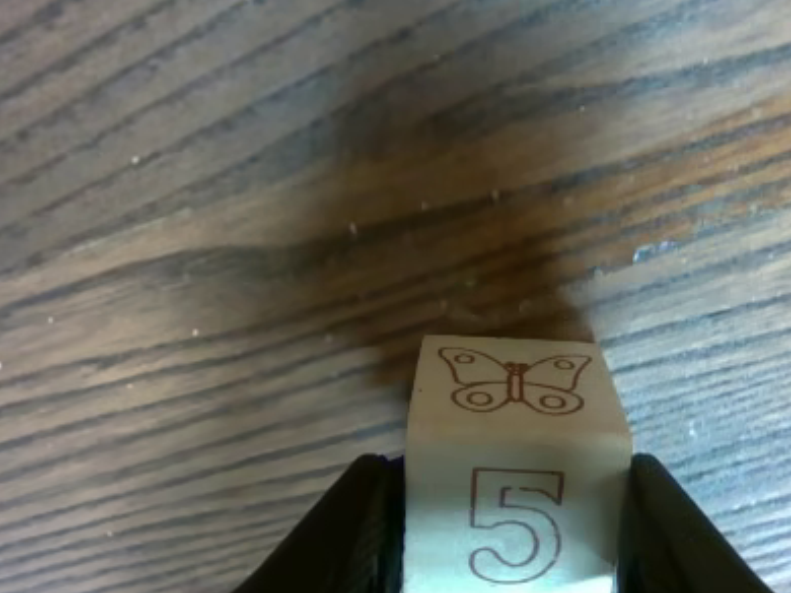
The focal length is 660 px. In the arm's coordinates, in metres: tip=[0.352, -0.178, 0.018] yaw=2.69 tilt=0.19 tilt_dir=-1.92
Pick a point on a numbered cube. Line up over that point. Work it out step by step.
Numbered cube: at (520, 433)
Going straight down, the gripper lands at: (482, 492)
Error right in the image ≈ 0.006 m
Error up in the image ≈ 0.012 m
Image right, in the arm's axes = (cos(yaw), sin(yaw)) = (cos(2.69), sin(2.69)) = (-0.900, 0.436)
Image up, in the arm's axes = (-sin(yaw), cos(yaw)) = (-0.436, -0.900)
Move = error right × image right + error up × image up = 0.006 × (-0.900, 0.436) + 0.012 × (-0.436, -0.900) = (-0.011, -0.008) m
Target = tip + move = (0.352, -0.178) + (-0.011, -0.008) = (0.341, -0.186) m
Distance to move = √((-0.011)² + (-0.008)²) = 0.014 m
Lined up already (within 0.02 m)? 0.014 < 0.02, so yes
